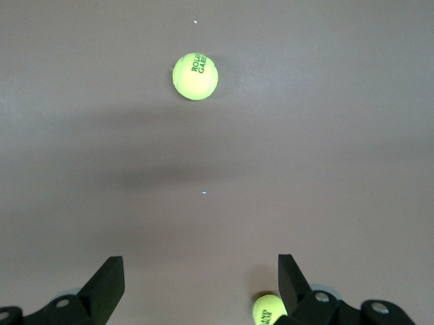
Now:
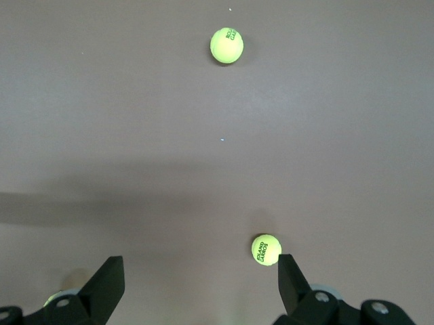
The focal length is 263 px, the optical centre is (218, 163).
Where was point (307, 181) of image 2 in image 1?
[314, 229]
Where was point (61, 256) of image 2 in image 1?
out of view
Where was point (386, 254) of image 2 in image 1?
[411, 298]
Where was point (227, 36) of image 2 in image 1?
[194, 68]
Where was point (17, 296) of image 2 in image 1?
out of view
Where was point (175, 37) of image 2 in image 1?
[125, 68]
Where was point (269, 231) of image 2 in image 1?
[272, 288]
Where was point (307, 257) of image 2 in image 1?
hidden
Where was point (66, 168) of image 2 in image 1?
[14, 246]
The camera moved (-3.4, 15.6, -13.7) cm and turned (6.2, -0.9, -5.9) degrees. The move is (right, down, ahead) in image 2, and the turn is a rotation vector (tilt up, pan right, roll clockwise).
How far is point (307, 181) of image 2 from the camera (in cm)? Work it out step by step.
Match in image 1: (314, 229)
Lens distortion: small
Without the rotation = (314, 229) rotated by (-6.2, 0.9, 5.9) degrees = (313, 271)
Disparity in y = 271 - 181 = 90 px
Pixels from centre = 271 - 163 = 108 px
Depth = (focal length * move down - pixels from centre * move ahead) / disparity = (263 * 15.6 - 108 * (-13.7)) / 90 = (4102.8 - (-1479.6)) / 90 = 5582.4 / 90 = 62.0 cm
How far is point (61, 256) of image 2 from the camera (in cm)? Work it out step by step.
Match in image 1: out of view, so can't triangulate
Depth by eye ~ 64.8 cm
